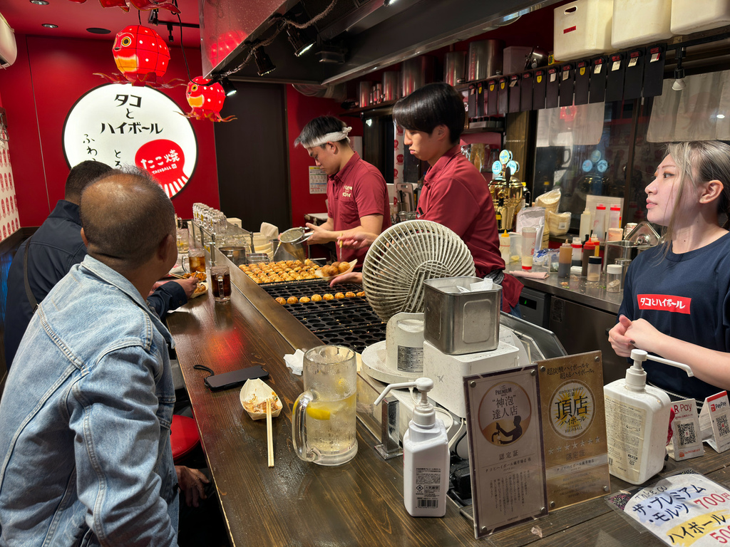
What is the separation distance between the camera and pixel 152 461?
87 cm

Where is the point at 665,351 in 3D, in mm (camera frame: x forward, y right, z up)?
(1314, 825, -214)

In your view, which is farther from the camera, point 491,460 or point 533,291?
point 533,291

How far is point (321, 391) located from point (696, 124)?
3.17 metres

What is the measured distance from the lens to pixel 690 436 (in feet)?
3.30

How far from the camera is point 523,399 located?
2.70 feet

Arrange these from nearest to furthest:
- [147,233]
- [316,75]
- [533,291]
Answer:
[147,233] → [533,291] → [316,75]

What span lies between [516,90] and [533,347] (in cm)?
314

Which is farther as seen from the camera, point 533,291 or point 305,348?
point 533,291

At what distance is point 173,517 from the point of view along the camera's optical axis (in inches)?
43.4

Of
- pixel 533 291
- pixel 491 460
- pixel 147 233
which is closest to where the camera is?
pixel 491 460

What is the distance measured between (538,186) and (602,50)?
1442 mm

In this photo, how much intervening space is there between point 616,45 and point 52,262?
10.4 feet

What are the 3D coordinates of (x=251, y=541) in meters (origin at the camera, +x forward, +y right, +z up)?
(0.82, -0.19, -0.46)

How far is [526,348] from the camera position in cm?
113

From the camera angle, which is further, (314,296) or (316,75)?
(316,75)

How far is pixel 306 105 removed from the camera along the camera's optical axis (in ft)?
23.5

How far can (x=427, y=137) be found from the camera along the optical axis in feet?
7.17

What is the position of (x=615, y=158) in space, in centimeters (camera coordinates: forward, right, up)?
(360, 188, 87)

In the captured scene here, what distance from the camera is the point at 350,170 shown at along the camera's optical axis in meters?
3.43

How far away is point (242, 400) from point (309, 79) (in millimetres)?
3864

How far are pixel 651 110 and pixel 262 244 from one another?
292 centimetres

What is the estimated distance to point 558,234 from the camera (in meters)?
3.95
